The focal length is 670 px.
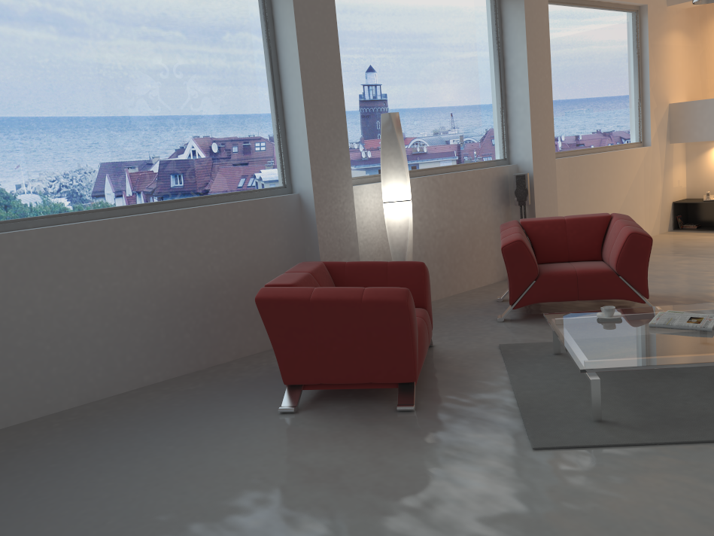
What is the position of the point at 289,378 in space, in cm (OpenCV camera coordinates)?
(-41, 66, 404)

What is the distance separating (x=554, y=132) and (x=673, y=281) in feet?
7.58

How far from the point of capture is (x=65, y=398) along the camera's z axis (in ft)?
14.5

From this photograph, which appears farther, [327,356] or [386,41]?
[386,41]

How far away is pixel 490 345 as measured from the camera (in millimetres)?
4887

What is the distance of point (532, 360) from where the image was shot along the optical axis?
4.46 m

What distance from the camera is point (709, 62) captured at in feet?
31.6

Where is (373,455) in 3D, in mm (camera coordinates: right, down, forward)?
(82, 928, 3323)

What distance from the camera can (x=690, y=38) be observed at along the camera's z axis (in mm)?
9223

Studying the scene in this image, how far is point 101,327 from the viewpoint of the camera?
14.8ft

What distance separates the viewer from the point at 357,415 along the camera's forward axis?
3.83 m

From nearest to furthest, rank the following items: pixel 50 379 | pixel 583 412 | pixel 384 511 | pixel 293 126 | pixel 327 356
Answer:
1. pixel 384 511
2. pixel 583 412
3. pixel 327 356
4. pixel 50 379
5. pixel 293 126

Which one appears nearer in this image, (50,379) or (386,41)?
(50,379)

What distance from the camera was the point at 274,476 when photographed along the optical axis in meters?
3.21

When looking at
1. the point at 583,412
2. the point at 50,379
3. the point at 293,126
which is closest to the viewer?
the point at 583,412

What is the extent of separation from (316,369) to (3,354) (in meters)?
1.96

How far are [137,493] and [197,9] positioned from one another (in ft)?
11.3

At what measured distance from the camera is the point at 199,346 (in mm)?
4978

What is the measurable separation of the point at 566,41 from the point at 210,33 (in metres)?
4.54

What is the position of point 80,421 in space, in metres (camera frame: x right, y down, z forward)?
(-1.72, 0.95, 4.19)

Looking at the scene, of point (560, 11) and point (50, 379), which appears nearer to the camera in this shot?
point (50, 379)

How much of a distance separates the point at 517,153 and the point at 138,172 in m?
4.05

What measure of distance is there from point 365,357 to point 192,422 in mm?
1098
